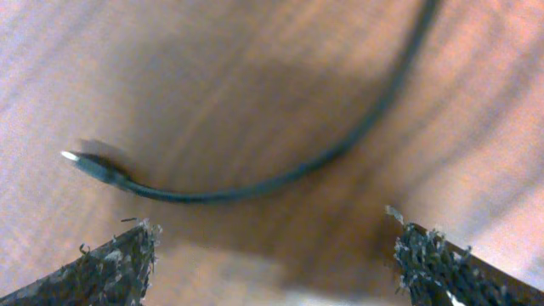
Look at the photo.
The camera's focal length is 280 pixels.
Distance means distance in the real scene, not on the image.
How far apart, point to point, are pixel (83, 175) and pixel (131, 41)? Reply in plain English. -> ~6.4 centimetres
Give me the depth of pixel (317, 204). Reply in plain English. -> Looks like 10.4 centimetres.
Length of the straight line joining pixel (307, 273) and pixel (54, 290)? Reply in plain English. -> Somewhere around 7.7 centimetres.
Distance of pixel (54, 290) from the lens? Reply in plain English. -> Somewhere near 6.0 centimetres.
Camera-to-pixel (241, 37) range? Reply in plain English. -> That's 11.1 centimetres.
What distance is pixel (83, 175) from the camera at? Reply in plain English. -> About 12.4 centimetres from the camera.
